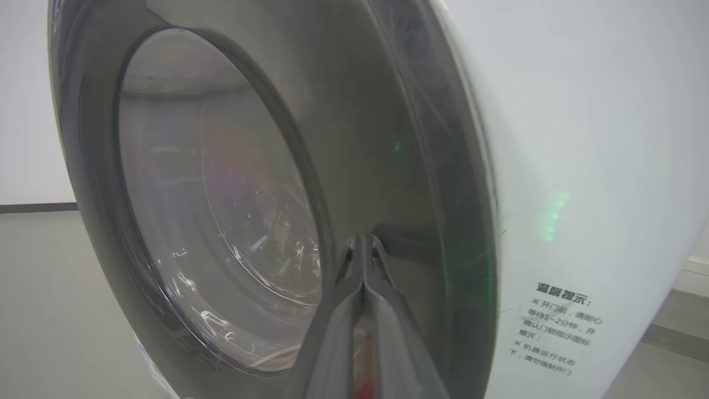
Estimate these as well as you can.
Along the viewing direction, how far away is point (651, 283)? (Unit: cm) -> About 11cm
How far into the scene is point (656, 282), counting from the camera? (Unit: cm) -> About 11cm
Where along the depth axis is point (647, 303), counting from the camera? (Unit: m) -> About 0.12m
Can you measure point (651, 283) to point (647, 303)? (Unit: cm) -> About 1cm
